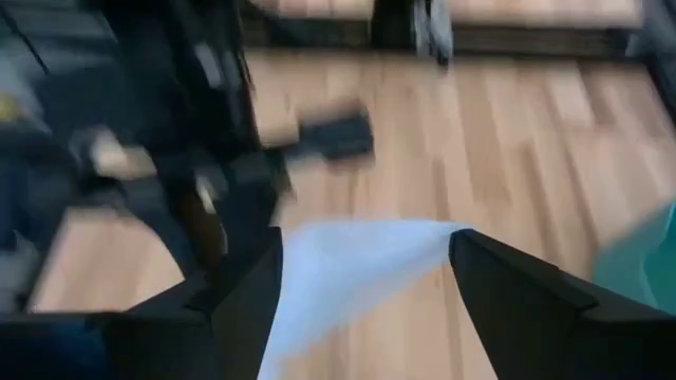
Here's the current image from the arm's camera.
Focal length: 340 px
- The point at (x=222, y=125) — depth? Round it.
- 16 cm
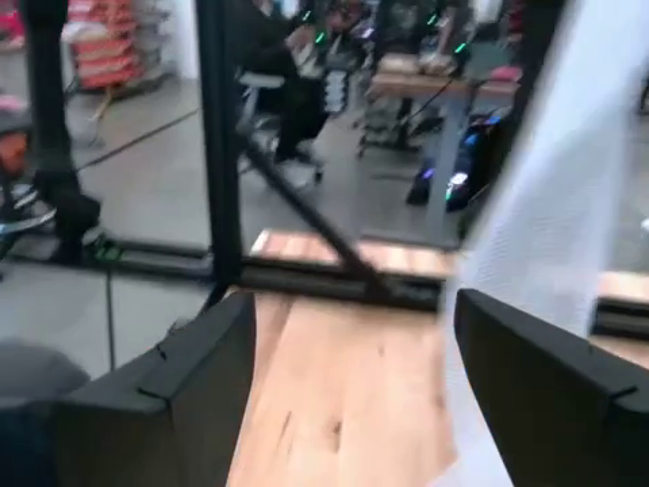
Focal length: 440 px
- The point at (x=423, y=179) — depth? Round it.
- 267 cm
